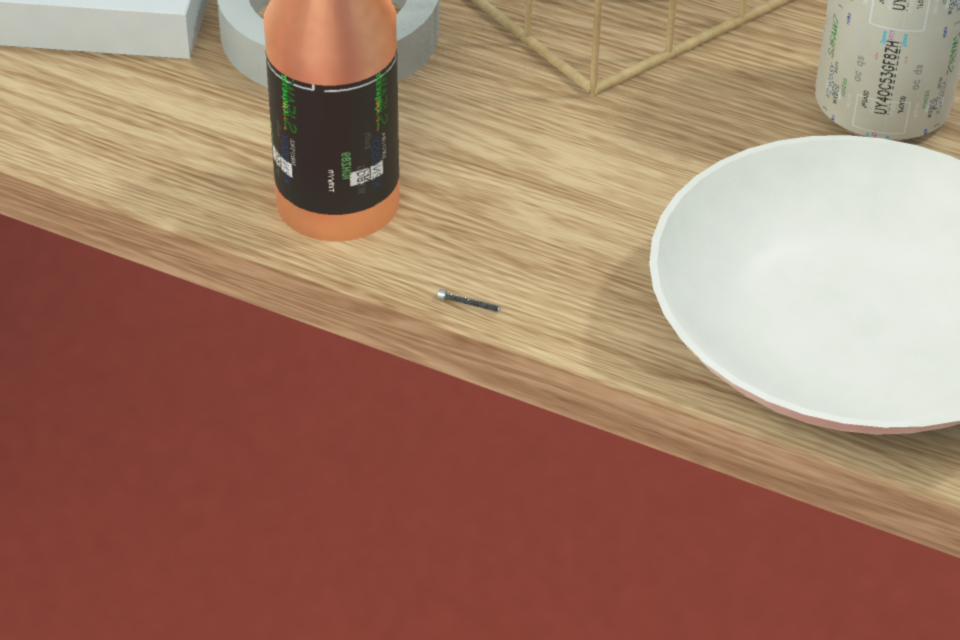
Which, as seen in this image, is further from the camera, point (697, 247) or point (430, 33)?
point (430, 33)

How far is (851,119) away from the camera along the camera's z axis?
0.98 m

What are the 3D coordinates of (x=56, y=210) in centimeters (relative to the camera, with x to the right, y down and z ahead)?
(-18.7, -4.8, 96.8)

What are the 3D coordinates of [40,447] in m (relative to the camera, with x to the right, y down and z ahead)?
(-0.356, 0.103, 1.773)

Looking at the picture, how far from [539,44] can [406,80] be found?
66mm

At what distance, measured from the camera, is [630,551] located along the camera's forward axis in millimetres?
1702

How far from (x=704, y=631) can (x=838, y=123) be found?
734 millimetres

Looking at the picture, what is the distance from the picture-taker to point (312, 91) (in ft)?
2.89

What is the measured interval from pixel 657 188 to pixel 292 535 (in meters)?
0.81

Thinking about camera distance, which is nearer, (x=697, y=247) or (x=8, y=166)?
(x=697, y=247)

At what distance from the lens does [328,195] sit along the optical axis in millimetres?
918

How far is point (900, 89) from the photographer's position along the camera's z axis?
961mm

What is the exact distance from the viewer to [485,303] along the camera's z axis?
35.61 inches

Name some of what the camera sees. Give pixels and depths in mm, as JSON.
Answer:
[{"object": "bowl", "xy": [822, 280], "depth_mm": 916}]

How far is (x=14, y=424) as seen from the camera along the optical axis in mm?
1791

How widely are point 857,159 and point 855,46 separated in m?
0.06

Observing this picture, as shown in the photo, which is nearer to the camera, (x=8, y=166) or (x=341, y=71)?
(x=341, y=71)

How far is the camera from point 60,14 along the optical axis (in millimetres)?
1015
